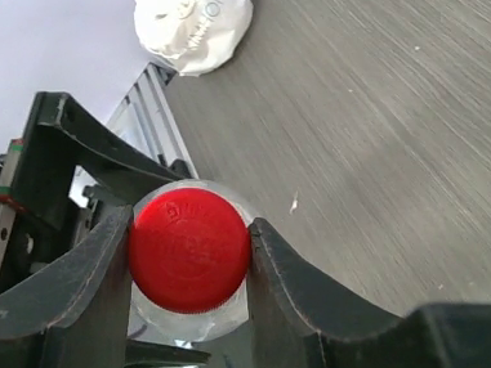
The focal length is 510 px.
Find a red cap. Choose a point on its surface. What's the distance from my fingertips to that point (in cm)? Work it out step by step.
Where the fingertips would meet: pixel (190, 221), depth ≈ 14.9 cm
Red cap: pixel (188, 237), depth ≈ 12.3 cm
Ahead = object depth - fingertip depth = 12.3 - 14.9 = -2.6 cm
Right of the fingertips ≈ 0.0 cm
Down from the fingertips ≈ 0.1 cm
Straight-line distance = √(ahead² + right² + down²) = √((-2.6)² + 0.0² + 0.1²) = 2.6 cm
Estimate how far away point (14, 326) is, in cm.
6.5
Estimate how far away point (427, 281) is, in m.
0.393
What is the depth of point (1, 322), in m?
0.067
